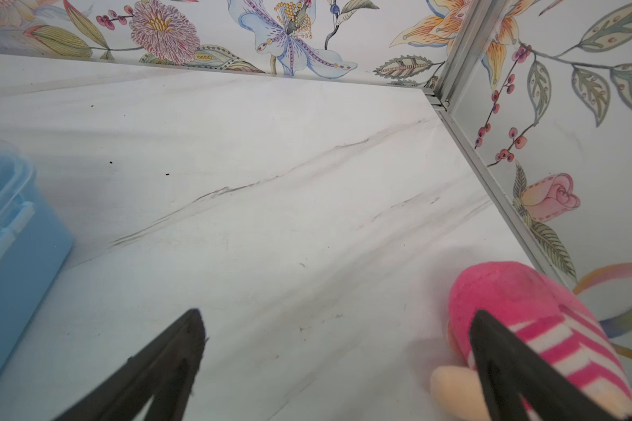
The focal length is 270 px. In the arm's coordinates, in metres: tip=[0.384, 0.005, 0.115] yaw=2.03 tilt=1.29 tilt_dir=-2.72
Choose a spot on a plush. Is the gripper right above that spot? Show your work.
Plush: pixel (544, 312)
Spot straight below the gripper: (307, 394)
Error right in the image ≈ 0.126 m
Error up in the image ≈ 0.026 m
Image right, in the arm's axes = (cos(yaw), sin(yaw)) = (cos(2.03), sin(2.03)) = (-0.443, 0.896)
Image up, in the arm's axes = (-sin(yaw), cos(yaw)) = (-0.896, -0.443)
Move = error right * image right + error up * image up = 0.126 * (-0.443, 0.896) + 0.026 * (-0.896, -0.443) = (-0.079, 0.101) m
Target = tip + move = (0.384, 0.005) + (-0.079, 0.101) = (0.305, 0.106) m
Distance to move = sqrt((-0.079)^2 + 0.101^2) = 0.128 m
Lined up (within 0.02 m)? 0.128 >= 0.02, so no
